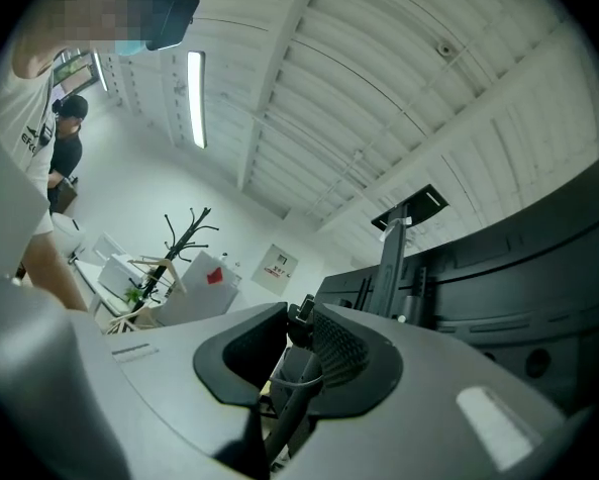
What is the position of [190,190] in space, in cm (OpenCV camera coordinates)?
(-175.9, -77.6, 206.9)

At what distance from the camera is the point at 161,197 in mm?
1837

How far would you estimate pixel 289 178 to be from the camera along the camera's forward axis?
2057mm

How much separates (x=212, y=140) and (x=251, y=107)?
4.060 ft

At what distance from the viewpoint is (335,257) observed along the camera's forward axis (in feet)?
9.027

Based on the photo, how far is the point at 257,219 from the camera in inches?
93.39

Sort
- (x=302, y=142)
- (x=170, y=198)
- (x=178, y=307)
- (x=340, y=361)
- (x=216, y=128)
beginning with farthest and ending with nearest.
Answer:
(x=170, y=198) > (x=216, y=128) > (x=302, y=142) > (x=178, y=307) > (x=340, y=361)

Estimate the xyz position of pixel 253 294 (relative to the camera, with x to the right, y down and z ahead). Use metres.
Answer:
(-0.599, 0.710, 1.881)

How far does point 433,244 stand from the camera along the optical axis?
1.780 metres

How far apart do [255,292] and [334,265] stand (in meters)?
1.454

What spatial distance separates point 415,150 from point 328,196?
1206mm

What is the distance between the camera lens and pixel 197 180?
7.088 ft

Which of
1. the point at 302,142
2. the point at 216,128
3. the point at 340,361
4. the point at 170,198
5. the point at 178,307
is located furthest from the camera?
the point at 170,198

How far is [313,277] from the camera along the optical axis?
7.524 ft

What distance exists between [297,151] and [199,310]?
2.030m

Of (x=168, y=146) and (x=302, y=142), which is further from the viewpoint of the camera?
(x=168, y=146)

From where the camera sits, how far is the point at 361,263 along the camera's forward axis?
2.993 m

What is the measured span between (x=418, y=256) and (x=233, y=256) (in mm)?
2090

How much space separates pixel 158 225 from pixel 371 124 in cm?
288.4

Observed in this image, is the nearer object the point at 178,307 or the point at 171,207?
the point at 178,307

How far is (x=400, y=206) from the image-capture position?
0.411 meters

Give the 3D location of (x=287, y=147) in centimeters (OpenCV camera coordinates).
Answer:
(-14.7, -111.4, 163.7)
